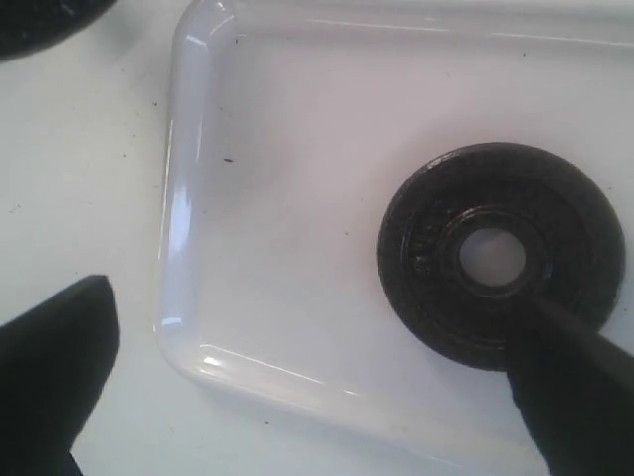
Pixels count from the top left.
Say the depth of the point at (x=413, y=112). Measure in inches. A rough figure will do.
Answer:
9 in
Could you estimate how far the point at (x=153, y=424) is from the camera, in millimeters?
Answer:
282 mm
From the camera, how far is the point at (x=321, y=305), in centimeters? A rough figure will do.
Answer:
24 cm
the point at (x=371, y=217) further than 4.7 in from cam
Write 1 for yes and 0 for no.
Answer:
1
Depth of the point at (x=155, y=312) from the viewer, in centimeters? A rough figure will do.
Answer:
28 cm
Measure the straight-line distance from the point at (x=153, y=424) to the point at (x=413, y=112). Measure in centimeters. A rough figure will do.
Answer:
22 cm
